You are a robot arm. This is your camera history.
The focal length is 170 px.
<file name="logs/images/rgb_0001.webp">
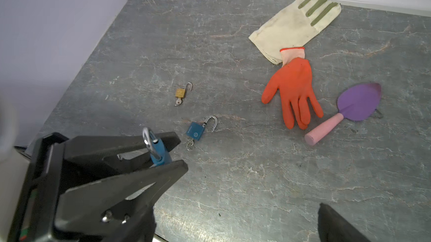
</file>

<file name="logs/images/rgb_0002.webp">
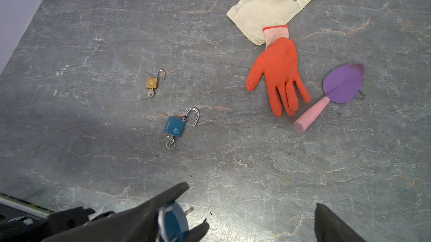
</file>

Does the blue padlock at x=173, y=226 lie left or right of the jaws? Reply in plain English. It's left for the blue padlock at x=173, y=226.
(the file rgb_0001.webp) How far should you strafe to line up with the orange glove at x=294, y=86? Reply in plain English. 6 inches to the right to line up with the orange glove at x=294, y=86.
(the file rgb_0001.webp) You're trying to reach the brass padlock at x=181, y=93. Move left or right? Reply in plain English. Looks like left.
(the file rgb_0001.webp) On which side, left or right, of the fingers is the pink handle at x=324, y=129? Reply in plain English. It's right for the pink handle at x=324, y=129.
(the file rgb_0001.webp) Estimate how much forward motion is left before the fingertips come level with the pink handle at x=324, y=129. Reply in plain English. 10 inches more.
